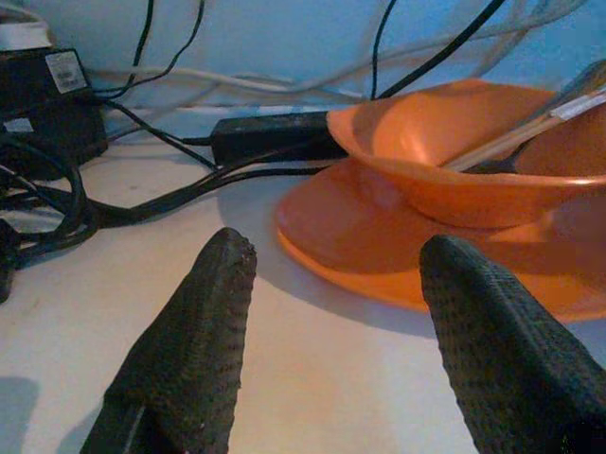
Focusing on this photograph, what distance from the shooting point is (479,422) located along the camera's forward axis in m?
0.071

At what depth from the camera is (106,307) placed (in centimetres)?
21.6

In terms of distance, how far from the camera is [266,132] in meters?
0.360

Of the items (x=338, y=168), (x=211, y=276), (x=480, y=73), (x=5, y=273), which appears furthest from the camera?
(x=480, y=73)

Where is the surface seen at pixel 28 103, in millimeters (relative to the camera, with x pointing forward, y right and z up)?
(338, -246, 114)

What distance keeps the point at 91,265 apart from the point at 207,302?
21.8 centimetres

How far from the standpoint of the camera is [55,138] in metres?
0.357

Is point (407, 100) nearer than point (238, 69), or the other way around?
point (407, 100)

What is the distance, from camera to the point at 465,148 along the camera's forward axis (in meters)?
0.290

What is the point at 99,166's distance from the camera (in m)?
0.393

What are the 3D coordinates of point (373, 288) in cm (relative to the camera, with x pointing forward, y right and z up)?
(19.2, 3.4, -2.9)

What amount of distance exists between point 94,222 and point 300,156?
18.3cm

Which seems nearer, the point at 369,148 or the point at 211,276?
the point at 211,276

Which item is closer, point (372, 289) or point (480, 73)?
point (372, 289)

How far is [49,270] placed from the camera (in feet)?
0.820

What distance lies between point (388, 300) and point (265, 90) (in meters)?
0.287

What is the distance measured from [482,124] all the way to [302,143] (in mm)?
154

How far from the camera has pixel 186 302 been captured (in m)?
0.072

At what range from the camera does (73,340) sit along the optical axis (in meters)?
0.197

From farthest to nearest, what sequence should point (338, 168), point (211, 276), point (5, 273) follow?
point (338, 168), point (5, 273), point (211, 276)

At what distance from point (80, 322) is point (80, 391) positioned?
4.9 cm

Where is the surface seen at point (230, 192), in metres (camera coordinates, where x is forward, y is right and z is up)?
(0.320, -0.063, 0.032)

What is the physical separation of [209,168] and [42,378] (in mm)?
233
